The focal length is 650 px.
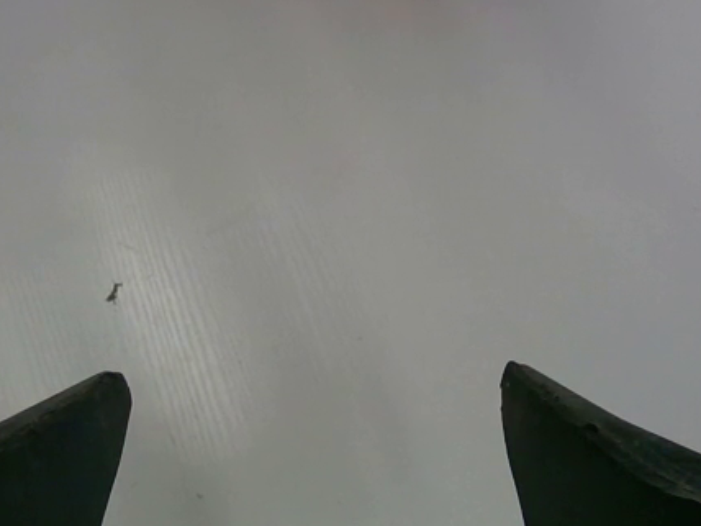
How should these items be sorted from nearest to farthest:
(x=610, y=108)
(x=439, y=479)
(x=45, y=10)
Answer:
(x=439, y=479), (x=45, y=10), (x=610, y=108)

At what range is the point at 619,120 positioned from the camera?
51.3cm

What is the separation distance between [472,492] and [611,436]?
10.55 inches

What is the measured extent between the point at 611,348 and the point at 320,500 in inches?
8.50

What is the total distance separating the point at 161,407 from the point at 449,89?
0.980 feet

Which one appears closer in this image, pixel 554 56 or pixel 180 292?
pixel 180 292

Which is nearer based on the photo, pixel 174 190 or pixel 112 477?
pixel 112 477

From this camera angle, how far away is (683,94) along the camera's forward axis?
552mm

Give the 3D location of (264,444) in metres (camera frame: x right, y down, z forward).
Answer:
(-0.044, 0.093, 0.325)

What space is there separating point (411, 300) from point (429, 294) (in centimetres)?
1.3

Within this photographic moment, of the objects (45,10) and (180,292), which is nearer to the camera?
(180,292)

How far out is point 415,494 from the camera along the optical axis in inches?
13.24

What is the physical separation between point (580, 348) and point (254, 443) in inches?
8.44

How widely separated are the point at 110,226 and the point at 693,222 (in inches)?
16.17

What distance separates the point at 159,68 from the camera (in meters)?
0.407

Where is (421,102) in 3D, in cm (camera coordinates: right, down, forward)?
(4.9, -11.1, 45.9)

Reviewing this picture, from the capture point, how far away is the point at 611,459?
8.9 centimetres

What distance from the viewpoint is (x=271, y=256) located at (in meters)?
0.372

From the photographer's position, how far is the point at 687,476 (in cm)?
8.2

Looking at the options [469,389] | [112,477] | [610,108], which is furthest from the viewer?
[610,108]

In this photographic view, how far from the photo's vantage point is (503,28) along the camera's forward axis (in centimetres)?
51.9

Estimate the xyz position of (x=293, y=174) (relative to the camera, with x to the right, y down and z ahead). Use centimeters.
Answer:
(-3.5, -5.4, 40.1)

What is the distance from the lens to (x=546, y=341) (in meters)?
0.403
